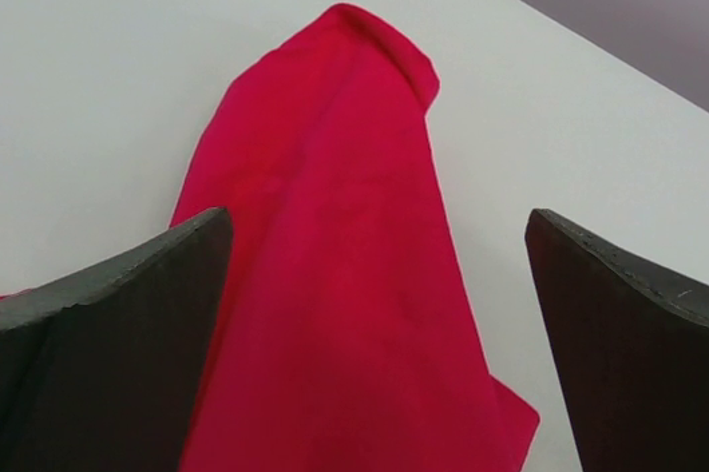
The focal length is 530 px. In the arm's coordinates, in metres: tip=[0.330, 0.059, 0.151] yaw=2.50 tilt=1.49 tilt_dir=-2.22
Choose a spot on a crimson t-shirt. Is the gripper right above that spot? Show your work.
Crimson t-shirt: at (339, 296)
Spot straight below the gripper: (361, 339)
Gap right in the image ≈ -0.011 m
Gap up in the image ≈ 0.018 m
Image right, in the arm's axes = (cos(yaw), sin(yaw)) = (cos(2.50), sin(2.50)) = (-0.801, 0.598)
Image up, in the arm's axes = (-sin(yaw), cos(yaw)) = (-0.598, -0.801)
Move = gap right × image right + gap up × image up = -0.011 × (-0.801, 0.598) + 0.018 × (-0.598, -0.801) = (-0.002, -0.021) m
Goal = tip + move = (0.330, 0.059) + (-0.002, -0.021) = (0.328, 0.038) m
Distance to move = √((-0.002)² + (-0.021)²) = 0.021 m
Lined up (within 0.02 m)? 0.021 ≥ 0.02, so no
